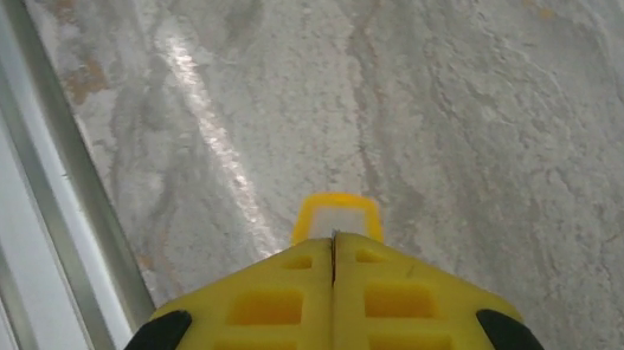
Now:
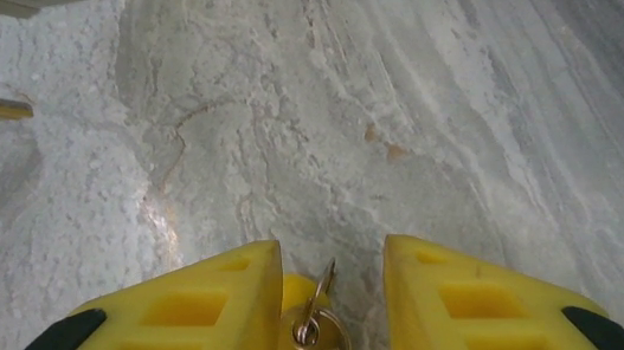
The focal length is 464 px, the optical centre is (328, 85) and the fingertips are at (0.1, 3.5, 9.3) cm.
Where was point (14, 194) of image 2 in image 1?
[244, 30]
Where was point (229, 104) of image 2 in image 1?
out of view
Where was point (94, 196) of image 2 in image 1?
[309, 35]
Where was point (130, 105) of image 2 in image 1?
out of view
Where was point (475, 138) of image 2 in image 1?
[604, 7]
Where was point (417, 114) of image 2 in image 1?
out of view
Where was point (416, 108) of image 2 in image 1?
out of view
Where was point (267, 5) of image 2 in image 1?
out of view
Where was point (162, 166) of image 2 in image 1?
[361, 14]
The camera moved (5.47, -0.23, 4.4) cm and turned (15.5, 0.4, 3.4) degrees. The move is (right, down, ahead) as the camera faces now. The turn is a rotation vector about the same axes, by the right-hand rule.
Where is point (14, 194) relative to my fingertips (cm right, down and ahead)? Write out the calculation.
In image 1: (244, 30)
Lens distortion: small
Without the rotation = (244, 30) rotated by (-15.5, -0.4, -3.4) degrees = (241, 162)
Shift in x = 241 - 14 = 227 px
Pixels from centre = 241 - 328 = -87 px
Depth = (focal length × move right - pixels from centre × move ahead) / shift = (464 × 5.47 - (-87) × 4.4) / 227 = (2538.08 - (-382.8)) / 227 = 2920.88 / 227 = 12.9 cm
Right of the camera = (x - centre x) × depth / focal length = (14 - 328) × 12.9 / 464 = -8.7 cm
Down from the camera = (y - centre y) × depth / focal length = (194 - 85) × 12.9 / 464 = 3.0 cm
From the fingertips = (right, down, depth) - fingertips = (-8.7, 3.0, 12.9) - (0.1, 3.5, 9.3) = (-8.8, -0.5, 3.6) cm
Between the fingers? no
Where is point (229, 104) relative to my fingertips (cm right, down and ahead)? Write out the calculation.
In image 1: out of view, so can't triangulate
Depth by eye ≈ 12.5 cm
Right of the camera = (x - centre x) × depth / focal length = (229 - 328) × 12.5 / 464 = -2.7 cm
Down from the camera = (y - centre y) × depth / focal length = (104 - 85) × 12.5 / 464 = 0.5 cm
From the fingertips = (right, down, depth) - fingertips = (-2.7, 0.5, 12.5) - (0.1, 3.5, 9.3) = (-2.8, -3.0, 3.2) cm
Between the fingers? no
